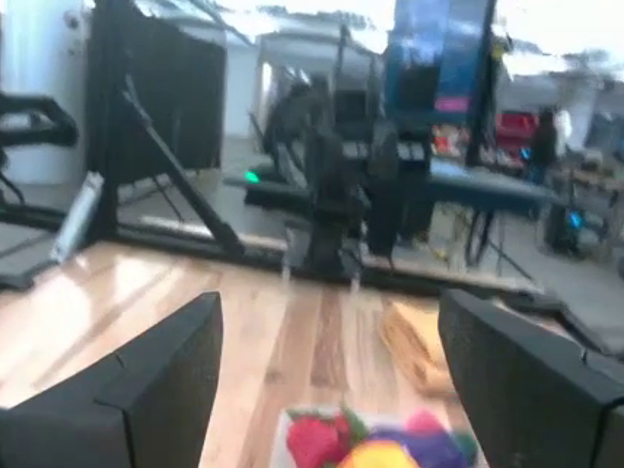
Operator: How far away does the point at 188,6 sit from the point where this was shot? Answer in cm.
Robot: 387.2 centimeters
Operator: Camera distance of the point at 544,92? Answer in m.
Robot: 4.321 meters
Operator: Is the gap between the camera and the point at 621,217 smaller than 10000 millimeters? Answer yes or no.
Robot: yes
